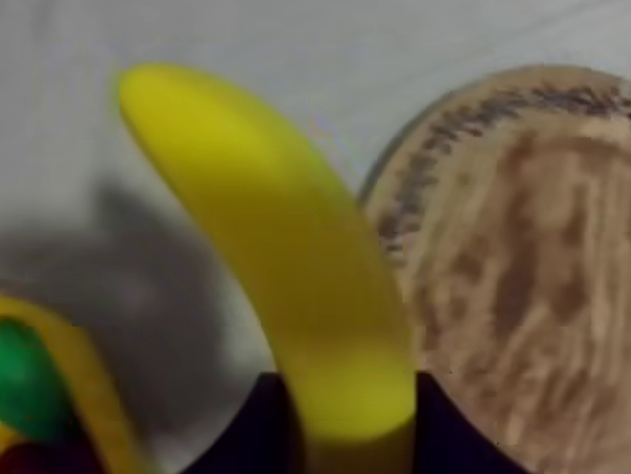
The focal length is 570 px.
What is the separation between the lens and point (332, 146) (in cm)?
35.5

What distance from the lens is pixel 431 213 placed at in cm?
34.6

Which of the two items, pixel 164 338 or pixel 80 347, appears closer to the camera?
pixel 80 347

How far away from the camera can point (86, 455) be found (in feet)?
0.945

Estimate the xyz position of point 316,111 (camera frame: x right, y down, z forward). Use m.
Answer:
(0.000, -0.079, 0.357)

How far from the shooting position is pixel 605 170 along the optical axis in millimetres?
352

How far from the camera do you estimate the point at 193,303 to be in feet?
1.142

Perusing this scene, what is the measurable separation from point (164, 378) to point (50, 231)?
122 millimetres

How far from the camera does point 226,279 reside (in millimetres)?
349

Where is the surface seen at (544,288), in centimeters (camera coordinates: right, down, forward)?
(14.7, 3.4, 34.6)

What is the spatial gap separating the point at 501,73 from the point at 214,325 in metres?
0.250

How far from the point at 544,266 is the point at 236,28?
0.835 feet

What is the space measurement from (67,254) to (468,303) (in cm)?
25.8

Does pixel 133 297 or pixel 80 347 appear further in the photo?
pixel 133 297

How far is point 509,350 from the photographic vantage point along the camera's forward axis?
13.47 inches

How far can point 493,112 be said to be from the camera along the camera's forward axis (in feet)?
1.162

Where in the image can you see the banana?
[279, 244]
